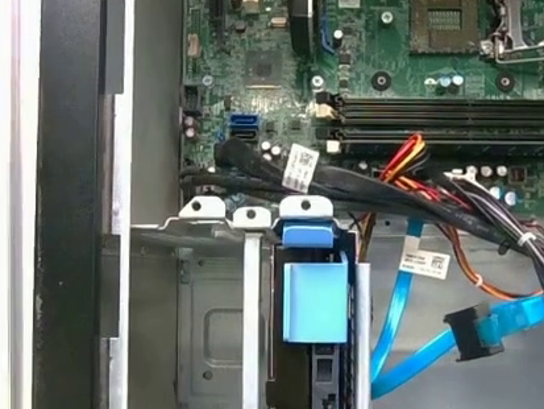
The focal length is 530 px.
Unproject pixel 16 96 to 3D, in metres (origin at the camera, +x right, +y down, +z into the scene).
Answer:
(-0.166, -0.069, 0.358)

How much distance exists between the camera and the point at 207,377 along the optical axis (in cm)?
32.2

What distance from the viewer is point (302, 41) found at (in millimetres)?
287

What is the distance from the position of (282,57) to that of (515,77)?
0.143m

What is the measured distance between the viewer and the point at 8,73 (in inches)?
14.16

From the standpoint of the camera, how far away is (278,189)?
25.6 centimetres

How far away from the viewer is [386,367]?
31.6 cm

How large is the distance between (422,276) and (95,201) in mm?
222

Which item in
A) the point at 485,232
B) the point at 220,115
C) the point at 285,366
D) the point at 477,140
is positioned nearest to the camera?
the point at 285,366

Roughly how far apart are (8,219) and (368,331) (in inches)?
10.52

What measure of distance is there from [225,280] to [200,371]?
0.059 metres

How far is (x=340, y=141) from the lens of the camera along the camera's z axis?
0.295 meters

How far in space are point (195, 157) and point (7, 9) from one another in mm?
166

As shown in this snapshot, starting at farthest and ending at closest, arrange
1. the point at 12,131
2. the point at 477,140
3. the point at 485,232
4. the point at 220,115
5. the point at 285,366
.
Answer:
the point at 12,131
the point at 220,115
the point at 477,140
the point at 485,232
the point at 285,366

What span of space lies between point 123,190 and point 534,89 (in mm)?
261

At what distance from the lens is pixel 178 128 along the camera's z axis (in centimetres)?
32.2

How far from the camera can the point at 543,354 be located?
31.0 cm

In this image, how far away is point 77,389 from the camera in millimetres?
155

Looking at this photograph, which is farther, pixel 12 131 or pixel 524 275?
pixel 12 131

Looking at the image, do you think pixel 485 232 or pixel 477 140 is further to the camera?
pixel 477 140

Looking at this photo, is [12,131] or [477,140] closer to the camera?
[477,140]

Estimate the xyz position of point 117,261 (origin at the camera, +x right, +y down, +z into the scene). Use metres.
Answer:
(-0.048, 0.018, 0.165)

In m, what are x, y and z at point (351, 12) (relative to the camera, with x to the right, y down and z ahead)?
(0.049, -0.117, 0.329)
